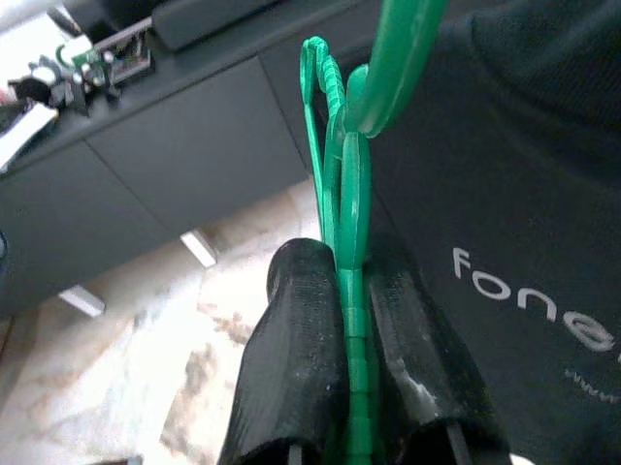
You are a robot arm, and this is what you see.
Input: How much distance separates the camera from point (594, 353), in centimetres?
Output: I'd estimate 24.5 centimetres.
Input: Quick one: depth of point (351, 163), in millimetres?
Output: 79 millimetres from the camera.
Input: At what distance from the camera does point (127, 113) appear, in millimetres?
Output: That's 749 millimetres.
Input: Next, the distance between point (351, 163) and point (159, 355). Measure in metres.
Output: Straight line: 1.117 metres.
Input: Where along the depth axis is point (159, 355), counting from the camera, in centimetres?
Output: Its depth is about 105.5 centimetres.
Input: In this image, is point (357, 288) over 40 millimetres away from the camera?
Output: yes
